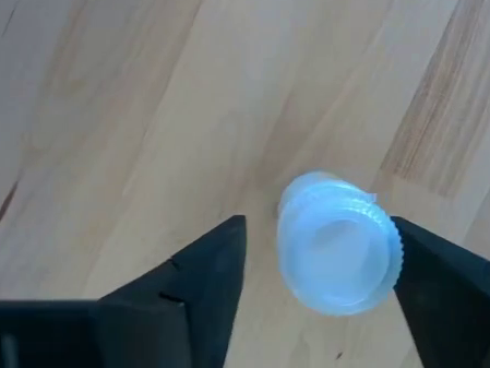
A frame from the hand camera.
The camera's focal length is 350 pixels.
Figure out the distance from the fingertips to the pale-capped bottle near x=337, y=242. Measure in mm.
16 millimetres
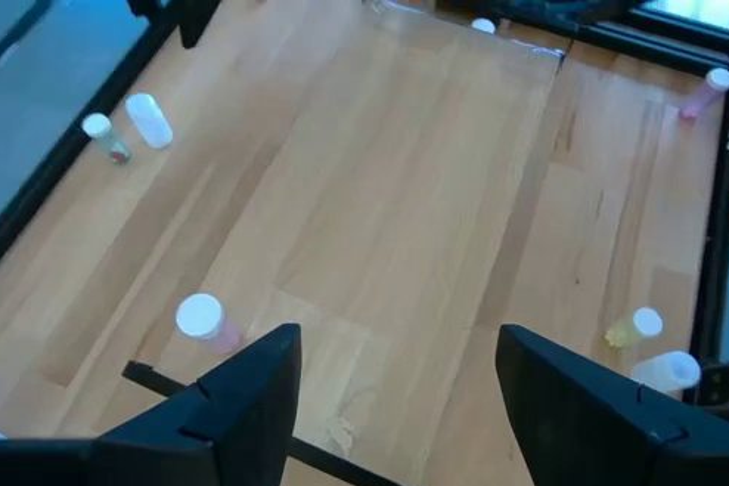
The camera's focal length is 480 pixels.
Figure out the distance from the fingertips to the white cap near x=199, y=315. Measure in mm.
199 millimetres
